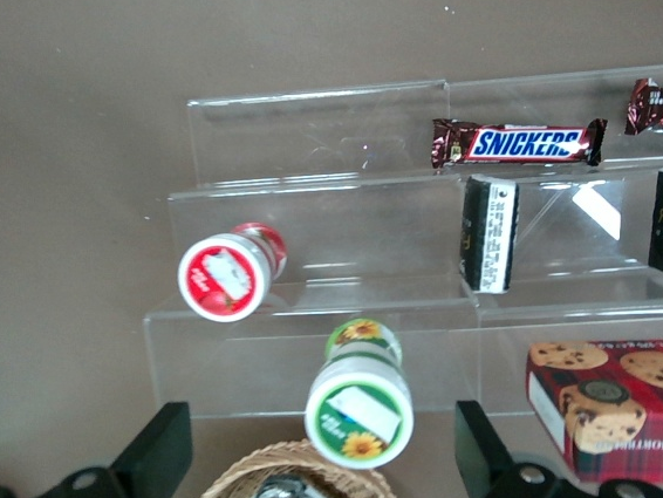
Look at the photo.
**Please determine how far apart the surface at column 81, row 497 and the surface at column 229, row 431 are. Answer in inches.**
About 17.1 inches apart.

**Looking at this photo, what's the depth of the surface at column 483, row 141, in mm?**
366 millimetres or so.

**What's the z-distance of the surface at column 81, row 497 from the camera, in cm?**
Close to 9.2 centimetres.

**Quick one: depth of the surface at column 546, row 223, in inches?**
That's 16.3 inches.

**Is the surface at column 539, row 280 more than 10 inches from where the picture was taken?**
Yep.

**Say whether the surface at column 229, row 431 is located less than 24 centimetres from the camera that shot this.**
Nope.

